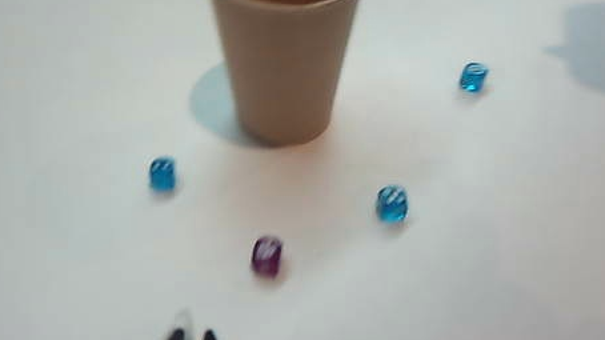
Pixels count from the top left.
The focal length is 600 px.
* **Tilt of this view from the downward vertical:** 40 degrees
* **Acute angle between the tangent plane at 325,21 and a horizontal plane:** 81 degrees
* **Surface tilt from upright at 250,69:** 6 degrees
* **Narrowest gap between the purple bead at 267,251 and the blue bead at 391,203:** 48mm
